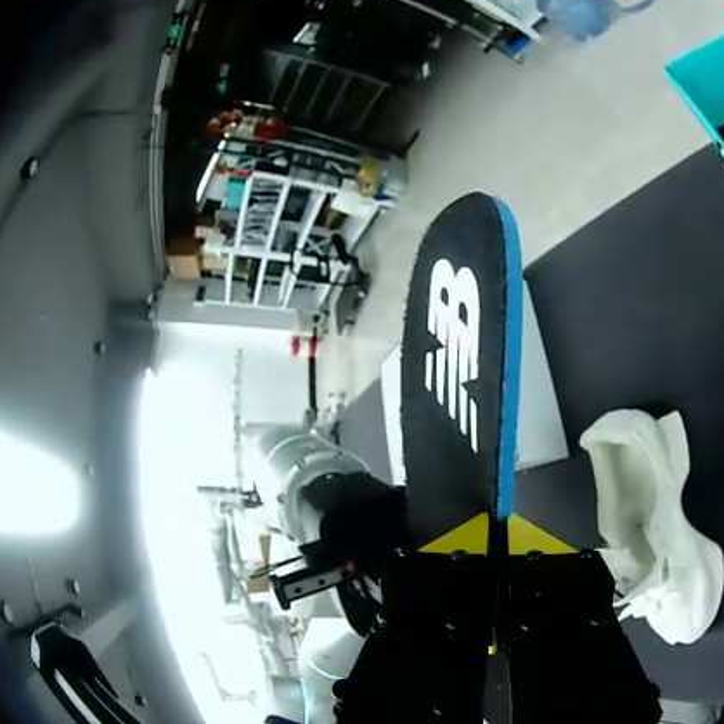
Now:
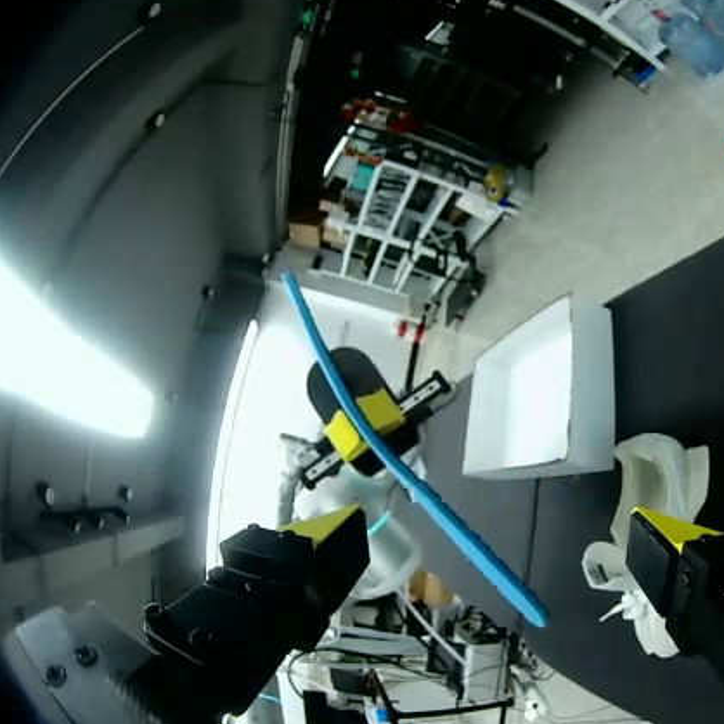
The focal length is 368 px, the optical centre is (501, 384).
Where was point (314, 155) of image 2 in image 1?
[185, 178]
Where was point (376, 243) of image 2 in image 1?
[256, 261]
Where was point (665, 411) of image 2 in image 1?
[616, 382]
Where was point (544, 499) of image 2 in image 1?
hidden
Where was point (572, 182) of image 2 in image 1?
[448, 165]
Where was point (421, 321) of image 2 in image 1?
[313, 334]
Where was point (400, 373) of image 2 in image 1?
[303, 392]
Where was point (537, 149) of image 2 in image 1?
[408, 137]
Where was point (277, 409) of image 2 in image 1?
[186, 460]
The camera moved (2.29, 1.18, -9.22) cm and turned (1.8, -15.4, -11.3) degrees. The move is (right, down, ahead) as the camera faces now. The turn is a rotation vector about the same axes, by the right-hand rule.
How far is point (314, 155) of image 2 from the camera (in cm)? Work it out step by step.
Match in image 1: (185, 178)
Lens distortion: too large to triangulate
Depth by eye ≈ 359.0 cm
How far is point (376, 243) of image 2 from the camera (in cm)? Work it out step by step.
Match in image 1: (256, 261)
Lens distortion: too large to triangulate
Depth by eye ≈ 428.9 cm
